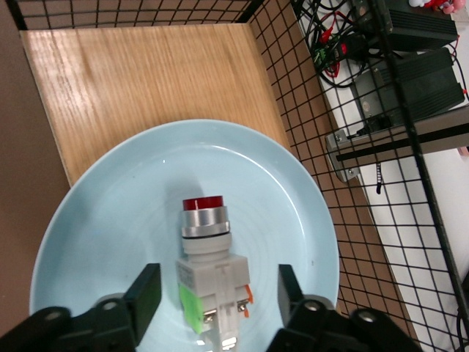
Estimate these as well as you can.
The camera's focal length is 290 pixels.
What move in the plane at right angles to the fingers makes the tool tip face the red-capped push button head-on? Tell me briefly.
0 inches left and 2 inches up.
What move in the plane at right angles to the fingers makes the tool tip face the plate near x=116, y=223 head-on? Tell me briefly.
2 inches left and 2 inches up.
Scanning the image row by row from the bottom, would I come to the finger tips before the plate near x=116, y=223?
Yes.
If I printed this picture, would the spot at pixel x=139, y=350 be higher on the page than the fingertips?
No.
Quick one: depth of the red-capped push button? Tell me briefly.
6 inches or so.
